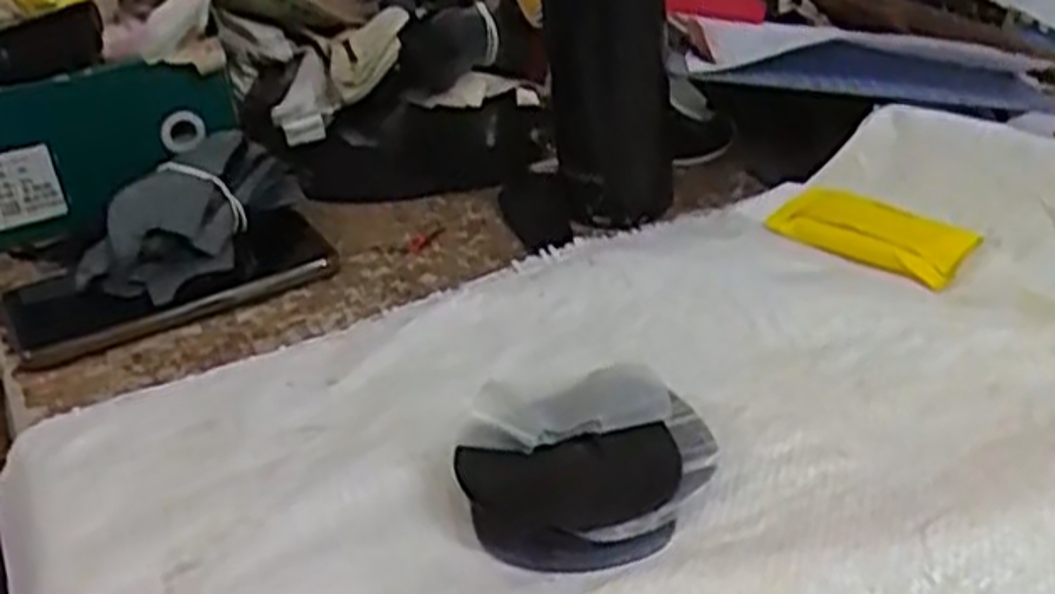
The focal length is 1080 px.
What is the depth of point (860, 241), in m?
0.559
